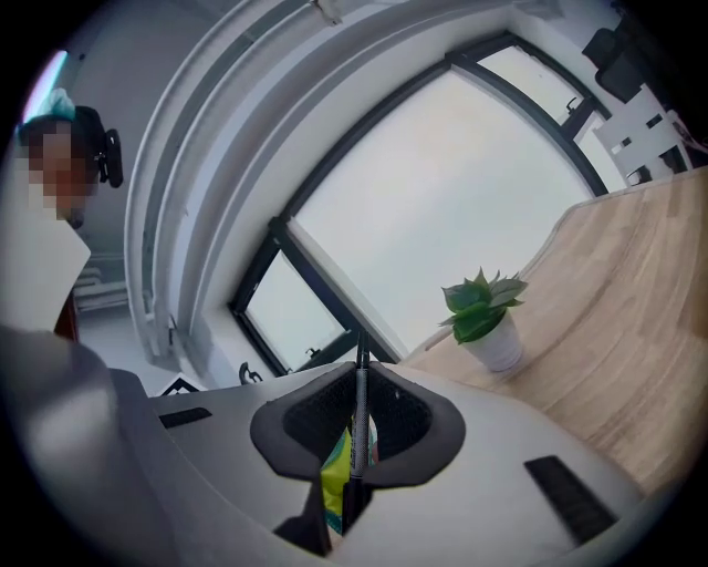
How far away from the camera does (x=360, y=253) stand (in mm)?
949

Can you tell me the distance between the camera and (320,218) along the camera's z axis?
3.255 feet

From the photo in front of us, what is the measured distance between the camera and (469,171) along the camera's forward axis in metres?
0.696

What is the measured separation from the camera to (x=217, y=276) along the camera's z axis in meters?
0.954

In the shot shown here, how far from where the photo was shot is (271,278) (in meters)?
1.137

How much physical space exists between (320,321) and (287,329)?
0.331 metres

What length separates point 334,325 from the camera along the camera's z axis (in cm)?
104.1

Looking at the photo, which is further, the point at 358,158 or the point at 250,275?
the point at 250,275

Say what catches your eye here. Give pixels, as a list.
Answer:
- pen (361, 409)

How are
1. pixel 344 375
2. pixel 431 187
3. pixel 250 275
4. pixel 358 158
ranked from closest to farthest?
pixel 344 375 → pixel 431 187 → pixel 358 158 → pixel 250 275

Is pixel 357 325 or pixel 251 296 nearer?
pixel 357 325

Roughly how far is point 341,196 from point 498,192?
0.880 m

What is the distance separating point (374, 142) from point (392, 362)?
4.175 feet

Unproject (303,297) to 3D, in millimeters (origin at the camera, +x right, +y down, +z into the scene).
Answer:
(-389, 97, 1083)

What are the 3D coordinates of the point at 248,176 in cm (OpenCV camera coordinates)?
(-61.2, -57.4, 71.1)

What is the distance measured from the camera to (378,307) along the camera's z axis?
0.963m

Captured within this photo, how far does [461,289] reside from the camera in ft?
0.959

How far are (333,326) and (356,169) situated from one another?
3.190 feet
